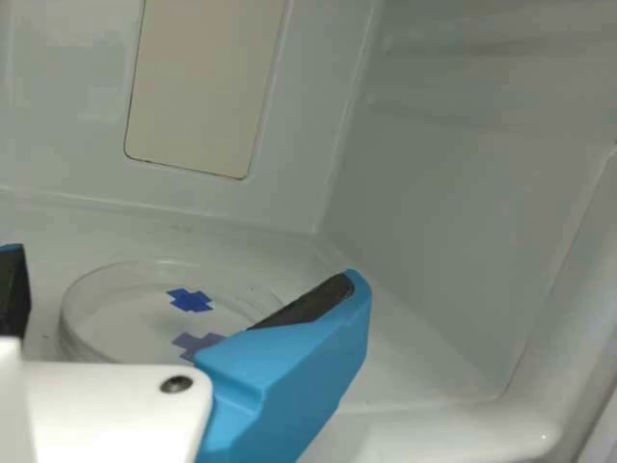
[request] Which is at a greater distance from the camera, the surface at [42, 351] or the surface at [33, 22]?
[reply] surface at [33, 22]
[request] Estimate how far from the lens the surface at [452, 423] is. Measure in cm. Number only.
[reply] 18.5
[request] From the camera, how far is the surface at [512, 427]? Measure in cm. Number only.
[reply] 19.1
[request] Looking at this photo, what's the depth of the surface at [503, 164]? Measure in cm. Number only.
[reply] 22.7
